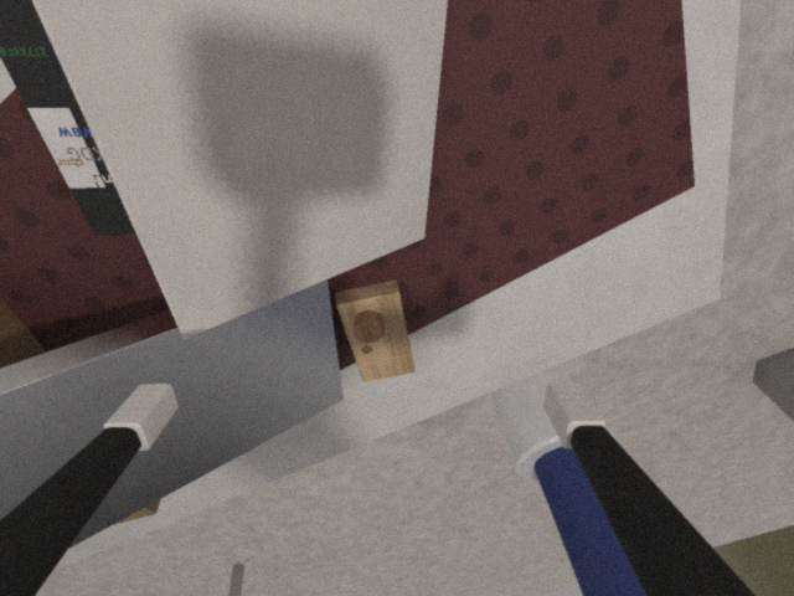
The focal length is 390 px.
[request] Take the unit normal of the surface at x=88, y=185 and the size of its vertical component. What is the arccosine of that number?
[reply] approximately 0 deg
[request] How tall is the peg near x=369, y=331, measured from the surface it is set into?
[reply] approximately 1 centimeter
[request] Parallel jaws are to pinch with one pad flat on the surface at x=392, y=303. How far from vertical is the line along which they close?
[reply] approximately 0 deg
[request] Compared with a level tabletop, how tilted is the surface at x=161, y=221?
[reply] approximately 32 deg
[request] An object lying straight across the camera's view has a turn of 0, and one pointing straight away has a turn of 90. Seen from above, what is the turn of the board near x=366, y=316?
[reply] approximately 81 deg
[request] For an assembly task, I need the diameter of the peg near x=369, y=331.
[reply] approximately 2 centimeters
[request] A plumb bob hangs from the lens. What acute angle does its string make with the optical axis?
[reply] approximately 41 deg
